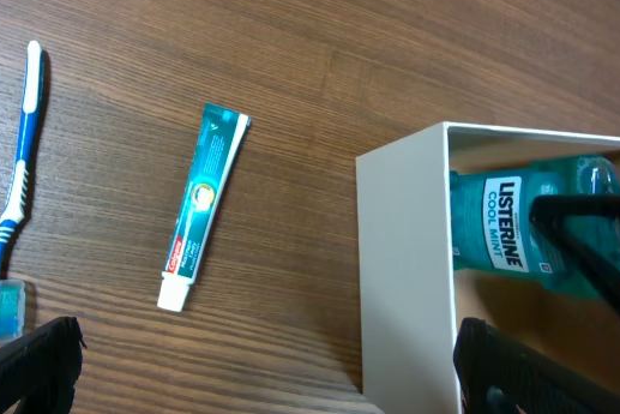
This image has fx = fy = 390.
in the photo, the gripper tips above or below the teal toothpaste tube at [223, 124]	below
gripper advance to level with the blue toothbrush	10.5 centimeters
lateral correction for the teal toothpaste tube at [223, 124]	left
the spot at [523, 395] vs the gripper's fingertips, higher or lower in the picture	lower
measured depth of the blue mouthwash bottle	22.1 centimeters
